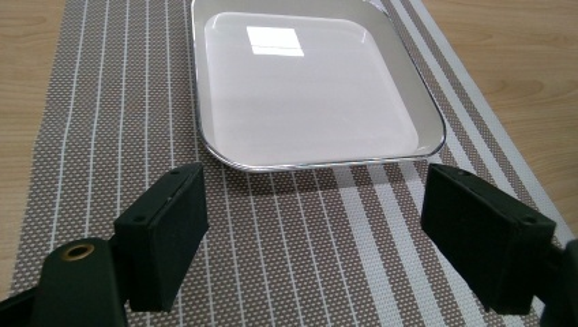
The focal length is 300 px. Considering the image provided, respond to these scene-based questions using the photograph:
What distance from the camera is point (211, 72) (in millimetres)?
189

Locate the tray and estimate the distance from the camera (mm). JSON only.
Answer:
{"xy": [310, 82], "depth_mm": 205}

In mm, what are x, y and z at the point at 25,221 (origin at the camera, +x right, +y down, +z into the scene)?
(-116, 25, 130)

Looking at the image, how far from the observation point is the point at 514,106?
9.54 inches

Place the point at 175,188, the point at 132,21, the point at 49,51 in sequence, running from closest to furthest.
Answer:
the point at 175,188, the point at 49,51, the point at 132,21

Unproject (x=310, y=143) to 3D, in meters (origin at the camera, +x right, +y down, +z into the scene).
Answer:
(0.013, -0.012, 0.180)

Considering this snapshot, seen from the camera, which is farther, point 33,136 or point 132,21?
point 132,21

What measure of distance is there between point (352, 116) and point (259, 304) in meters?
0.128

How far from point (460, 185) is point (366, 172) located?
10.0 cm

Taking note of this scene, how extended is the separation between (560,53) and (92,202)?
425mm

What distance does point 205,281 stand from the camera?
5.23 inches

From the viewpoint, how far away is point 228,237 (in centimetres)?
14.4

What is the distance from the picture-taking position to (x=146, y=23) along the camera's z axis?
200mm

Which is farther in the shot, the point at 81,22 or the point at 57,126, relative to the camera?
the point at 81,22

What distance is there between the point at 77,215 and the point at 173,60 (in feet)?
0.354

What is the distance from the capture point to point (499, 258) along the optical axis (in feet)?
0.217

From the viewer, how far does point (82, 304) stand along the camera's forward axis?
48 mm

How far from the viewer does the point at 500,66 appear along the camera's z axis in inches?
10.52
